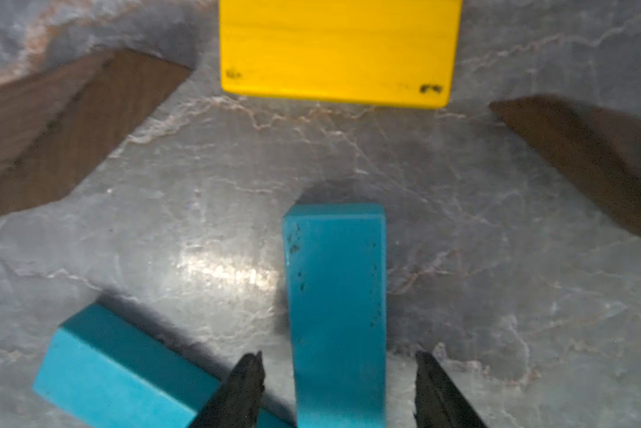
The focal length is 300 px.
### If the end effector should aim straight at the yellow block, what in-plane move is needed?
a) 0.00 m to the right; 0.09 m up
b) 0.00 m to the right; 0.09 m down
a) 0.00 m to the right; 0.09 m up

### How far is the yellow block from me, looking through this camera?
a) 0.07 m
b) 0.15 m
a) 0.07 m

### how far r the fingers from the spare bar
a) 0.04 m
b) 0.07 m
b) 0.07 m

